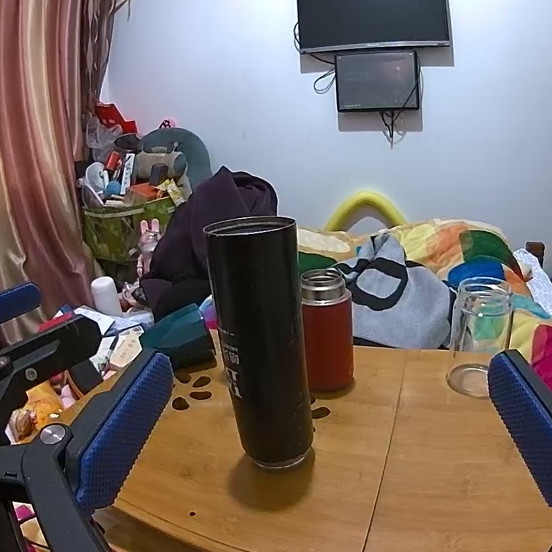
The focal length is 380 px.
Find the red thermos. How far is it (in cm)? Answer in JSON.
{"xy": [326, 331], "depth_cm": 38.0}
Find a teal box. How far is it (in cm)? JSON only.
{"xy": [179, 328], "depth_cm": 43.5}
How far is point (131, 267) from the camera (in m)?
1.832
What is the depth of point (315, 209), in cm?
202.3
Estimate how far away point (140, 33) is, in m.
1.897
